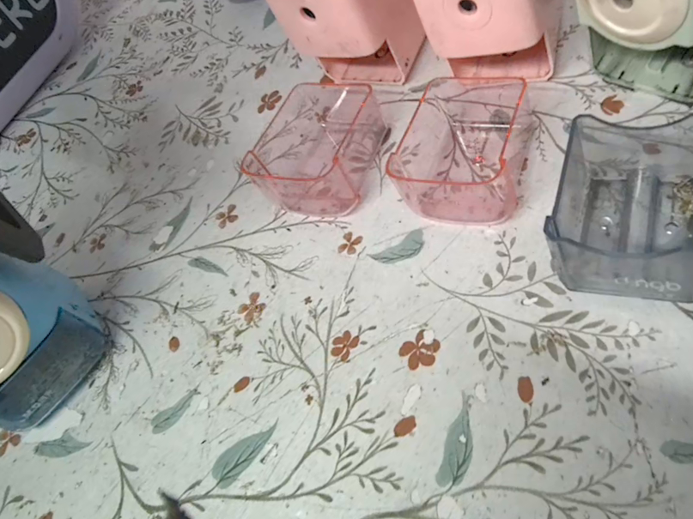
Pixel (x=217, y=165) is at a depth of 36.7 cm.
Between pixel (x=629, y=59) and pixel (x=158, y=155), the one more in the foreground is pixel (x=629, y=59).
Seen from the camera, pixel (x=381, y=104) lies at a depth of 33.2 cm.
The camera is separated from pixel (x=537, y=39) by 25.0 cm.
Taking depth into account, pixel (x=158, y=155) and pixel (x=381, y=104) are 15.2 cm apart.
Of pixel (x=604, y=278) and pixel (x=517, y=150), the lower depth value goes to pixel (x=604, y=278).
